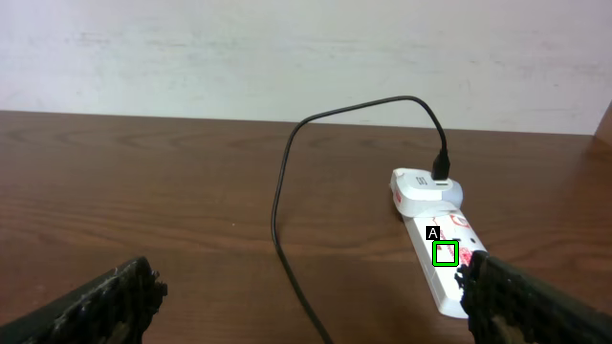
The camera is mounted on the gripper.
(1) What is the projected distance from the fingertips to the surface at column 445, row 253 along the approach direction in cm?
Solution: roughly 15.9 cm
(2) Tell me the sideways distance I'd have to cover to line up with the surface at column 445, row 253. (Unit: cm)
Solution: 13.1 cm to the right
